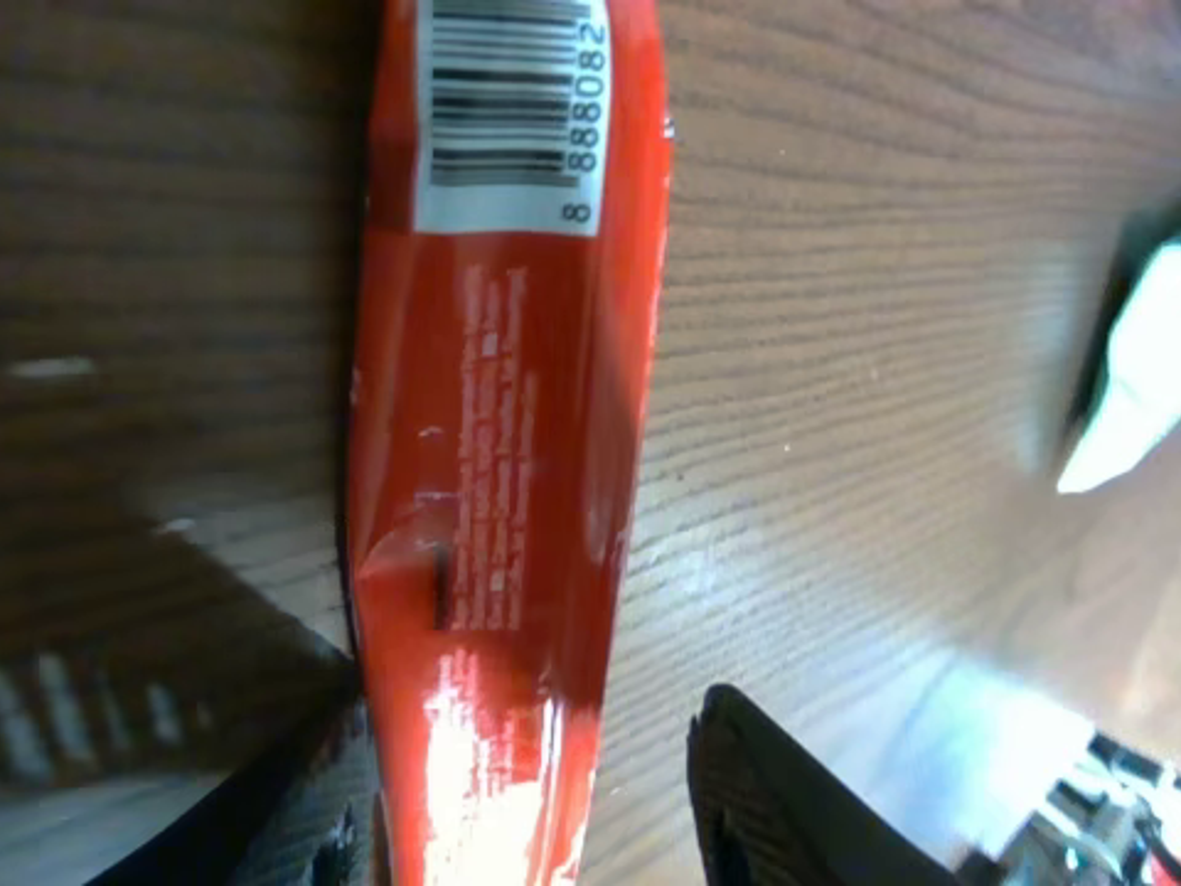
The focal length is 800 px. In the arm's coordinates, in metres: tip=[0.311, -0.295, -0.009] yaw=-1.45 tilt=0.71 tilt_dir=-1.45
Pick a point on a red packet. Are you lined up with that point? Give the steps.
Red packet: at (520, 139)
Going straight down, the gripper lands at: (510, 725)
Error right in the image ≈ 0.000 m
Error up in the image ≈ 0.065 m
Image right, in the arm's axes = (cos(yaw), sin(yaw)) = (cos(-1.45), sin(-1.45)) = (0.121, -0.993)
Image up, in the arm's axes = (-sin(yaw), cos(yaw)) = (0.993, 0.121)
Move = error right × image right + error up × image up = 0.000 × (0.121, -0.993) + 0.065 × (0.993, 0.121) = (0.065, 0.008) m
New position = tip + move = (0.311, -0.295) + (0.065, 0.008) = (0.376, -0.287) m
Length of the move = √(0.065² + 0.008²) = 0.065 m
Lined up (within 0.02 m)? 0.065 ≥ 0.02, so no
